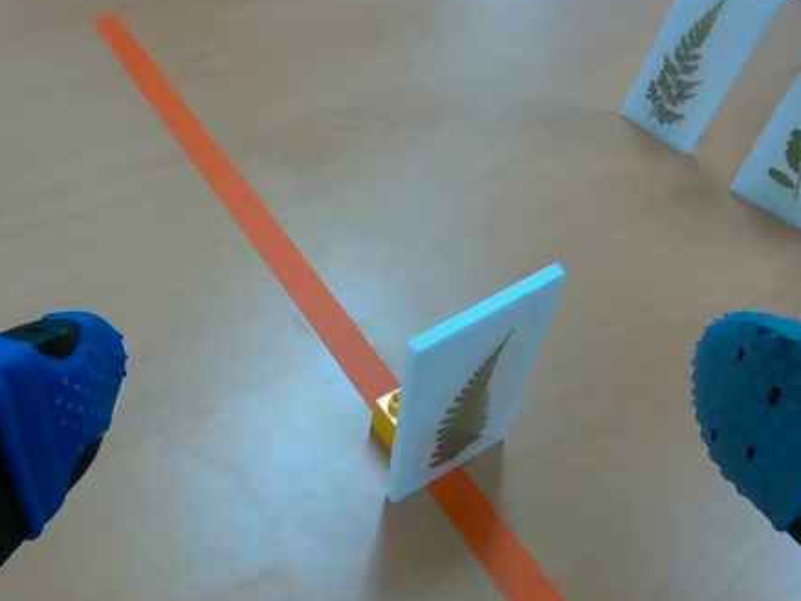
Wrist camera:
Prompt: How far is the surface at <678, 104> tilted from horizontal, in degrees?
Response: around 88 degrees

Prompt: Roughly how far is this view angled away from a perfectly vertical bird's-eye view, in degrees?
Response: around 41 degrees

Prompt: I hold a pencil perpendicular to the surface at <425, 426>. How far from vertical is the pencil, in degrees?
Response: around 85 degrees

